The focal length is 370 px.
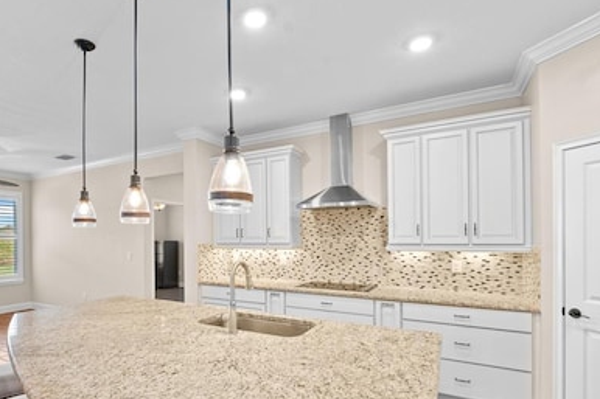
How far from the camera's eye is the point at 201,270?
421 cm

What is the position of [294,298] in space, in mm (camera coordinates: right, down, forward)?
(-85, 1005, 3604)

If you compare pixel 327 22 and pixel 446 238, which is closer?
pixel 327 22

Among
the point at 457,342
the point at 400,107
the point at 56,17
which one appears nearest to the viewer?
the point at 56,17

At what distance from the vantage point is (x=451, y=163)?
339cm

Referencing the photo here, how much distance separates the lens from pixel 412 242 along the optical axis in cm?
346

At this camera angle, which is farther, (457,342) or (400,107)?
(400,107)

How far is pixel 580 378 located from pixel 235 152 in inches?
103

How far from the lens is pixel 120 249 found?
209 inches

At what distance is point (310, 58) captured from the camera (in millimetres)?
2787

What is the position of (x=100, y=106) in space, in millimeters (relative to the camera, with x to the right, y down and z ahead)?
(-1959, -897, 3397)

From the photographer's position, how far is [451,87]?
3.48 m

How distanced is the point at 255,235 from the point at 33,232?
197 inches

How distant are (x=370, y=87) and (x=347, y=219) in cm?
134

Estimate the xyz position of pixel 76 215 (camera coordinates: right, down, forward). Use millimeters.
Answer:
(-1637, 114, 2453)

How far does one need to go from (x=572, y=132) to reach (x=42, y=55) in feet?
11.7

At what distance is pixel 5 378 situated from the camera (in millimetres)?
1646

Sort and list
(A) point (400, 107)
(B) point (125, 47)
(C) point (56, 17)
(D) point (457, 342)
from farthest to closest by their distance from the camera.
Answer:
(A) point (400, 107) > (D) point (457, 342) > (B) point (125, 47) > (C) point (56, 17)

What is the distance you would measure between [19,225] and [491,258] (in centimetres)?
737

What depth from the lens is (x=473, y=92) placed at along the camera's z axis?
3582mm

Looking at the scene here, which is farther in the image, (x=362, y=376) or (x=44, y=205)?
(x=44, y=205)

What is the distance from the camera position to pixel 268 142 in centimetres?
450

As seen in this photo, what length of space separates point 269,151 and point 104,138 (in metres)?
2.19
